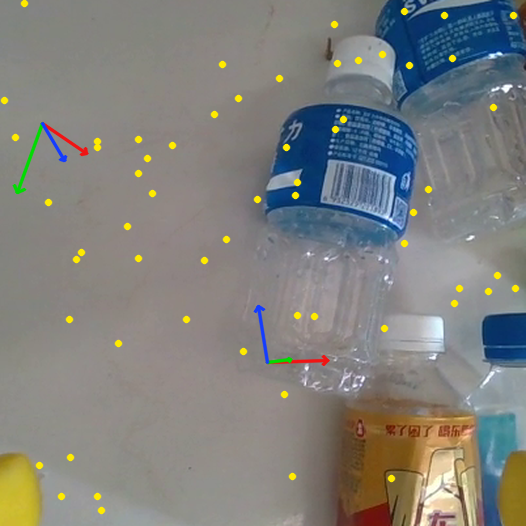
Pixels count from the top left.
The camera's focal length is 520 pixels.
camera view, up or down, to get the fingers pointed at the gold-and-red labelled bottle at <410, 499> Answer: down
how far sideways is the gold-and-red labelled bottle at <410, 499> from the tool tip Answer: right 2.3 inches
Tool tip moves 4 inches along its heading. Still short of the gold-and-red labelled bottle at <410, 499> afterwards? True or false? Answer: false
